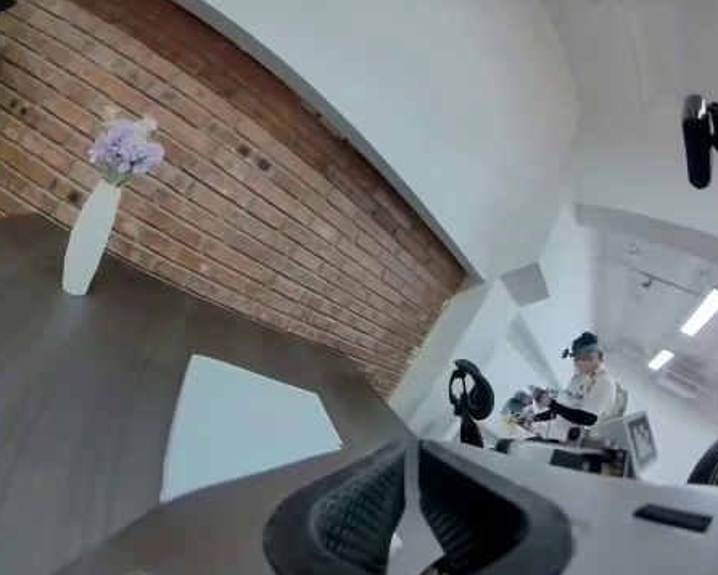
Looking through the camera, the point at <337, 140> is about eighty-one centimetres away.
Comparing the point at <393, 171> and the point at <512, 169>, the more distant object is the point at <512, 169>.
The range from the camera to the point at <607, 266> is two hundred seventeen centimetres.
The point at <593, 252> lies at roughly two hundred two centimetres from the camera.
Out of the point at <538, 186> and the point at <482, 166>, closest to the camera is the point at <482, 166>.
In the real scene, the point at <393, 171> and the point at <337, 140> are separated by twenty-two centimetres, point to point.
